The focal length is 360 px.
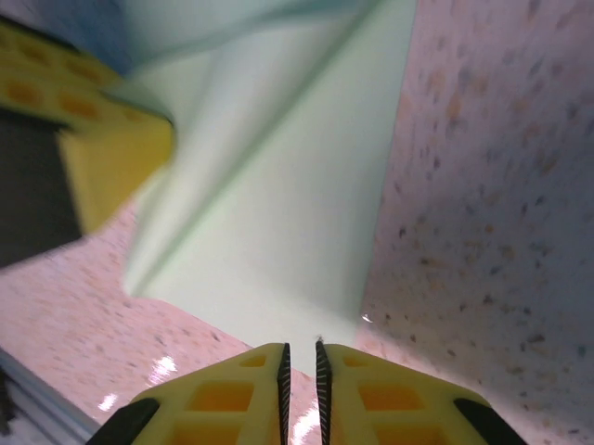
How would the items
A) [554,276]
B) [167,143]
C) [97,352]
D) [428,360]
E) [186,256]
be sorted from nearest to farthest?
[554,276], [428,360], [167,143], [186,256], [97,352]

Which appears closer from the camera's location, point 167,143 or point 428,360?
point 428,360

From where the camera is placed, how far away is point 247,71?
0.324 ft

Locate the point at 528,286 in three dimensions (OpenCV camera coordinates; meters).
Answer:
(0.051, 0.013, 0.079)

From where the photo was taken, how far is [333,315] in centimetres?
10.9

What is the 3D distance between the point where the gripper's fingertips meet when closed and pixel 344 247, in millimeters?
32

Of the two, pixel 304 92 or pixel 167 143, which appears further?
pixel 167 143

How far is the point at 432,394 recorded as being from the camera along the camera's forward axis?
0.07 meters

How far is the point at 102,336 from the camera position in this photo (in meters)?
0.19

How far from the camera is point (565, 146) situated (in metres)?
0.07

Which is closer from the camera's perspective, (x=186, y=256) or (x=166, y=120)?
(x=166, y=120)

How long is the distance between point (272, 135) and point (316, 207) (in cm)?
2.4

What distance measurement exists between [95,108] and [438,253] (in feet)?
0.32

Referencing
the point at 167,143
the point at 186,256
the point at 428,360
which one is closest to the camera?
the point at 428,360

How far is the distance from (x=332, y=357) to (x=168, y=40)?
10.7 centimetres

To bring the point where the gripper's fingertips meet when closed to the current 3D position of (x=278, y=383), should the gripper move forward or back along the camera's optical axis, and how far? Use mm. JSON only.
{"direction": "back", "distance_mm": 21}

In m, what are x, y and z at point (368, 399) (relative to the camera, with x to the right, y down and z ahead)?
(0.014, 0.034, 0.070)

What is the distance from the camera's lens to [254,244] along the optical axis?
11.8 centimetres

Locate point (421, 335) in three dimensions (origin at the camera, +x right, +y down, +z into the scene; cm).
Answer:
(3.3, 2.9, 9.6)

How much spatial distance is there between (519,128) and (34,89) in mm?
113

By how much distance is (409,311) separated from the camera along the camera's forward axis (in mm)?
96

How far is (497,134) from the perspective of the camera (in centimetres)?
7.5

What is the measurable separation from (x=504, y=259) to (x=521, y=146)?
2.5 cm

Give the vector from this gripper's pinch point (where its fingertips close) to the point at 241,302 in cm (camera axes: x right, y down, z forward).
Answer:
(-2.1, -0.8, 3.6)

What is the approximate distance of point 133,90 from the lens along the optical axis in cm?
11.2

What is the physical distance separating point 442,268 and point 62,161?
96 mm

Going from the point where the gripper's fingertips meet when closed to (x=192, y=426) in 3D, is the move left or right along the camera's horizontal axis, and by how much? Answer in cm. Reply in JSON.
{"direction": "left", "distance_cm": 1.9}
